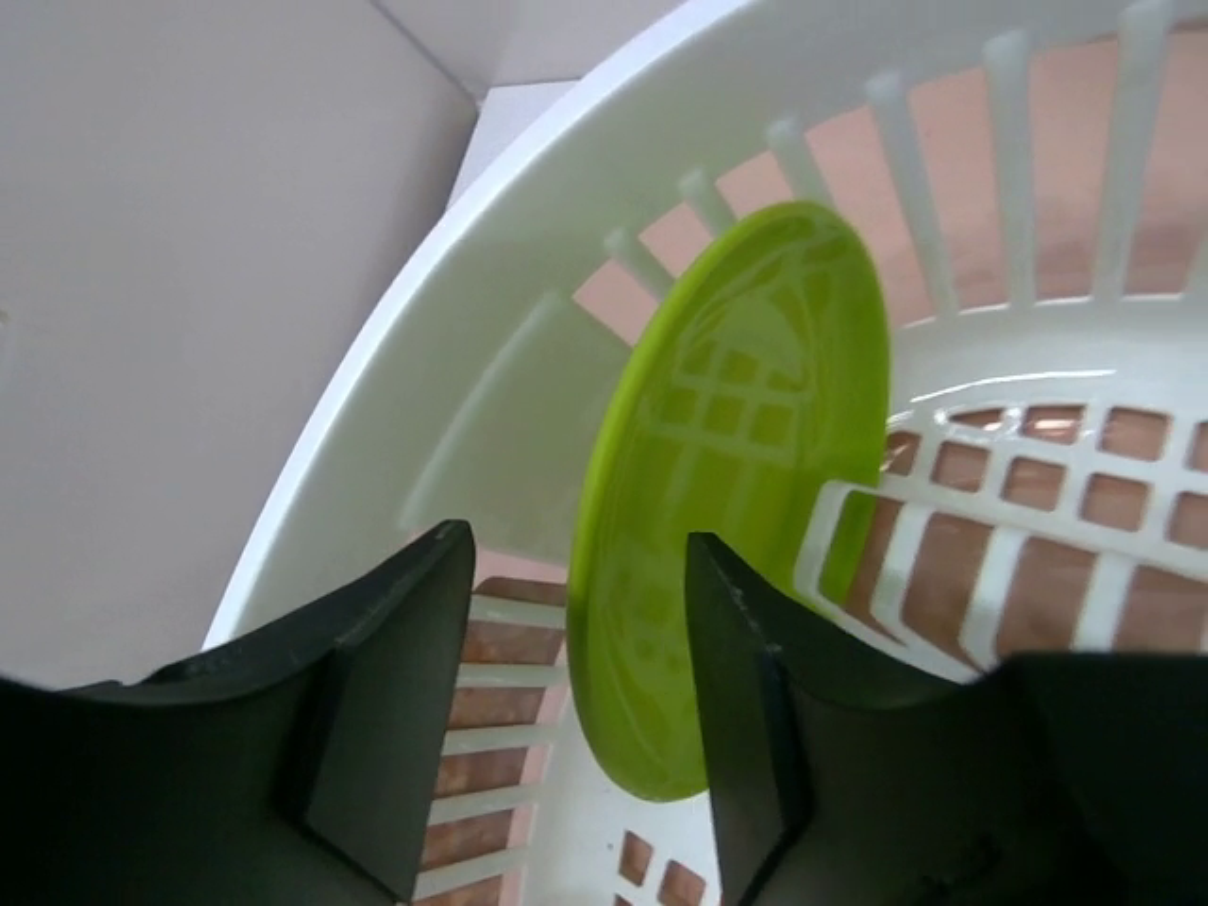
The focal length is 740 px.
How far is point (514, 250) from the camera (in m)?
0.166
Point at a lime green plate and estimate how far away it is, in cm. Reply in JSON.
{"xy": [752, 395], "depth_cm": 17.8}
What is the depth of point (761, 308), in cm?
16.5
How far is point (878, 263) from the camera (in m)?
0.210
